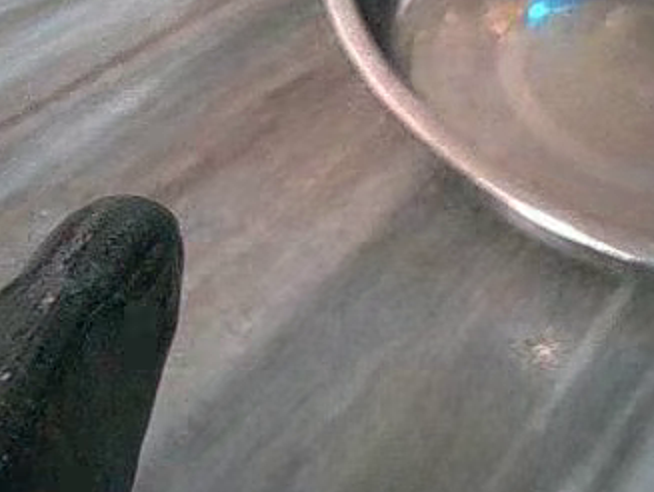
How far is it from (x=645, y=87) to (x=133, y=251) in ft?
0.459

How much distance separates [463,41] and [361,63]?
0.148ft

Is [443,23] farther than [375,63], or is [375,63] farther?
[443,23]

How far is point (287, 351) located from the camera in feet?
0.466

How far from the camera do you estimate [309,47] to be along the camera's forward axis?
18.9 cm

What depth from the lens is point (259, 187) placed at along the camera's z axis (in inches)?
6.49

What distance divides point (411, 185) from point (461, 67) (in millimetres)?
38

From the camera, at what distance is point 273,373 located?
14.0 cm

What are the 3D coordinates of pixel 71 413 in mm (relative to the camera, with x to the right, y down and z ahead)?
(-21, 14, 70)

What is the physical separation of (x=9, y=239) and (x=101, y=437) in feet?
0.300

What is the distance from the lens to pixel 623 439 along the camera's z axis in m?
0.132

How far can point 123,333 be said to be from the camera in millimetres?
81

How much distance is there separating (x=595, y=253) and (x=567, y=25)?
0.241 ft

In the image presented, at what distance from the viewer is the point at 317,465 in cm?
13.0

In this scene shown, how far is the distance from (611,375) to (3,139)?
12.9cm

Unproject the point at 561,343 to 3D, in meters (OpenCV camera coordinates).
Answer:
(0.042, 0.017, 0.143)

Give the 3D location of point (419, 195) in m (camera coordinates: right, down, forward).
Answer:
(0.019, -0.010, 0.163)

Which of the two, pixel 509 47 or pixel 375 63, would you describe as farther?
pixel 509 47

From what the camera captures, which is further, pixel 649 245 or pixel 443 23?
pixel 443 23

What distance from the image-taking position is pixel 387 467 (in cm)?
13.0

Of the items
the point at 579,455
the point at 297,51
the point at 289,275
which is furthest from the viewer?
the point at 297,51

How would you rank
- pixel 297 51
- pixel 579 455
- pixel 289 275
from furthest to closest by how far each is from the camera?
pixel 297 51 → pixel 289 275 → pixel 579 455

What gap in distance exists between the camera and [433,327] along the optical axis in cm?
14.5
